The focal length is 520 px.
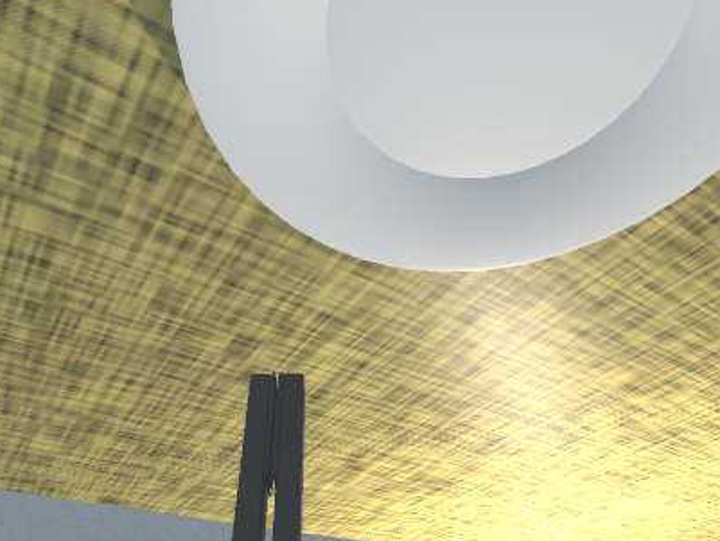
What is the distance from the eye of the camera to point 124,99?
6.61 inches

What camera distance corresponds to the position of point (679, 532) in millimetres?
615

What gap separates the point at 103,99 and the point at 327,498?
0.395 meters

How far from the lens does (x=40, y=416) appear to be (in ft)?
1.058

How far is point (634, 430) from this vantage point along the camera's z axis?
1.298 feet

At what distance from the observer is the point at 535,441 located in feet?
1.309

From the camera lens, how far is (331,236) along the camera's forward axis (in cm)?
20.2

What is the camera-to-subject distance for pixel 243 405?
329 mm

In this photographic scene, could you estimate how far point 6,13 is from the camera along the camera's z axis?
0.475 feet

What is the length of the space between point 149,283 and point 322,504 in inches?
12.43

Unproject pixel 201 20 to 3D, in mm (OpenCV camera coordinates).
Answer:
(-44, -69, 137)

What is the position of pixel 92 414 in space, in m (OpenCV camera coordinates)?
(-0.169, 0.089, 0.325)
